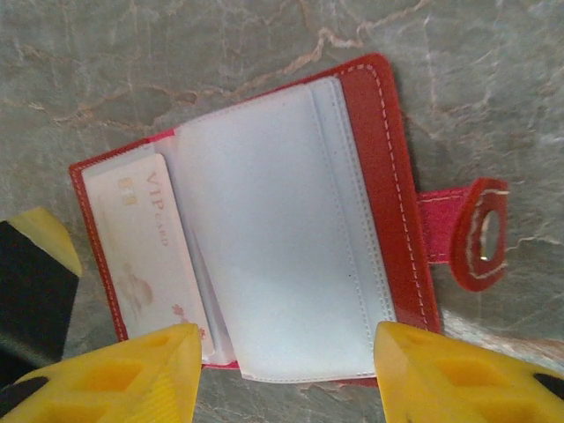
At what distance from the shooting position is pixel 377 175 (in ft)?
0.33

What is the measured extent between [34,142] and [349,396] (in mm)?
207

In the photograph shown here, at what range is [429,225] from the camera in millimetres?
101

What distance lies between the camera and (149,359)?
2.79 inches

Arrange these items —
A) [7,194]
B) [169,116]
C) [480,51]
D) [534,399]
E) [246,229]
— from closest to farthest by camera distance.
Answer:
[534,399] < [480,51] < [246,229] < [169,116] < [7,194]

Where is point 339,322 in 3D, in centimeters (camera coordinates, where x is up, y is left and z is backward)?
(-3.7, -1.8, -11.2)

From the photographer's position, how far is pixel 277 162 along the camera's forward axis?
4.17 inches

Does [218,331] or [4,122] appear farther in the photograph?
[4,122]

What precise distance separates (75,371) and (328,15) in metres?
0.11

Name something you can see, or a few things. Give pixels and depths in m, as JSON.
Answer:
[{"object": "open card holder", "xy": [264, 247], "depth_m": 0.114}]

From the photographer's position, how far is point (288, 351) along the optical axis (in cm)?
12.2

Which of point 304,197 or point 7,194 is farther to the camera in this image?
point 7,194

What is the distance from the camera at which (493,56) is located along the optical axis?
86 millimetres

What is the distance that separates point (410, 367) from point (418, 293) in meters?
0.04

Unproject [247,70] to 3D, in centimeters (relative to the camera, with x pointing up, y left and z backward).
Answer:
(4.8, 1.3, -11.9)

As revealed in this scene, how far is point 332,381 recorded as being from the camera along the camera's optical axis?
0.13 meters

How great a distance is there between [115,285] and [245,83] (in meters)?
0.12

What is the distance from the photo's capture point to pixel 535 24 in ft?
0.27
